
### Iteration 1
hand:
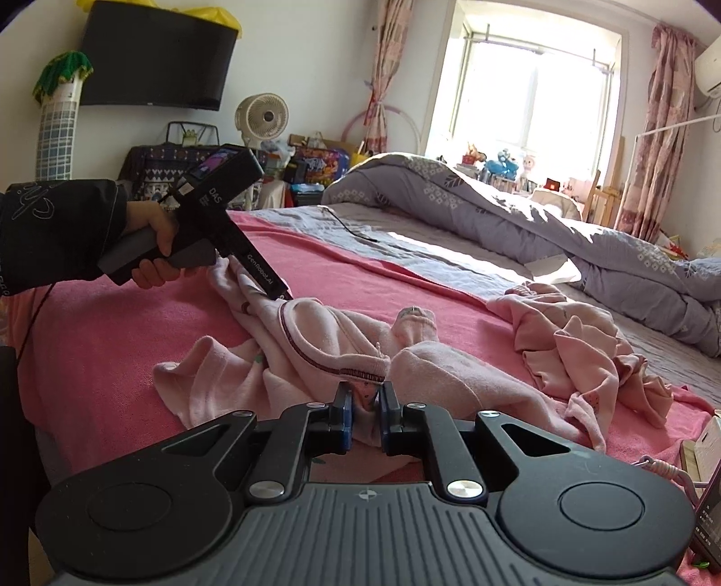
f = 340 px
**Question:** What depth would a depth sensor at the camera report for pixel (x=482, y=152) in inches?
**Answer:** 112.6 in

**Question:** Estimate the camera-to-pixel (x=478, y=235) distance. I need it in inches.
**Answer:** 40.5 in

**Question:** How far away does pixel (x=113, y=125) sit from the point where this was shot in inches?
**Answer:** 41.9 in

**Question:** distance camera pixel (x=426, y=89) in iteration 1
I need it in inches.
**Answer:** 90.0 in


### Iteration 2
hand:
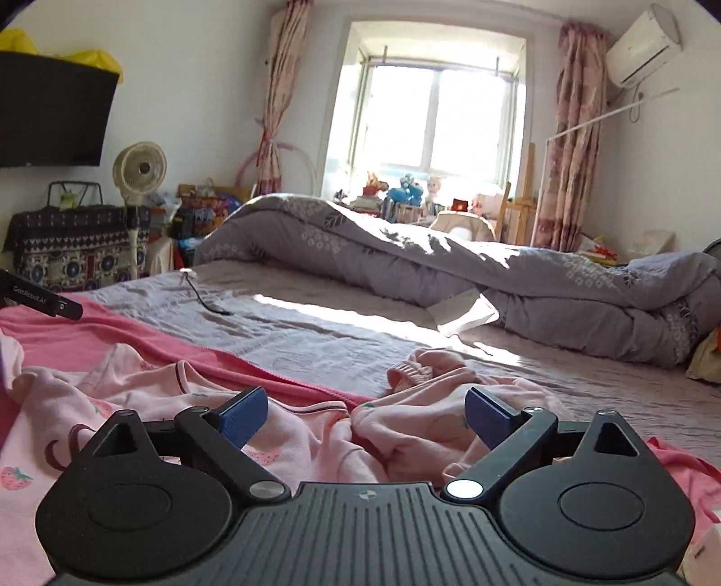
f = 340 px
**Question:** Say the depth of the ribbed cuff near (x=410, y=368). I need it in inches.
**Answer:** 16.3 in

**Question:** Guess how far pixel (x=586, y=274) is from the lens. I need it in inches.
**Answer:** 30.3 in

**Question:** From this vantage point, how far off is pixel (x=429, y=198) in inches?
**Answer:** 114.7 in

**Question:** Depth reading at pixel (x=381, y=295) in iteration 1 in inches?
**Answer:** 19.0 in

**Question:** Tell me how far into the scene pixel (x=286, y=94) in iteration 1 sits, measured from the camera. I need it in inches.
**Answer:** 76.8 in

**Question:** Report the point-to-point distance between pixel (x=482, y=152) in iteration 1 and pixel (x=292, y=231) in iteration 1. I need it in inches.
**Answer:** 113.2 in

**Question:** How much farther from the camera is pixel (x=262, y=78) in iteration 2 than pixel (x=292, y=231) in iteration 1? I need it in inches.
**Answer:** 61.0 in

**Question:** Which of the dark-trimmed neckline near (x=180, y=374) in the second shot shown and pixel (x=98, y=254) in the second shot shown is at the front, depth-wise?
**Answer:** the dark-trimmed neckline near (x=180, y=374) in the second shot shown

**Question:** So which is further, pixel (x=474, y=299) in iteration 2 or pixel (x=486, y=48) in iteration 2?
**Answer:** pixel (x=486, y=48) in iteration 2

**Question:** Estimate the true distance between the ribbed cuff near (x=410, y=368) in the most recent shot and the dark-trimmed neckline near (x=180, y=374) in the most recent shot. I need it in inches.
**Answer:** 10.8 in

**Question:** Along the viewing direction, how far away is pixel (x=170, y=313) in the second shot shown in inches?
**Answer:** 21.6 in

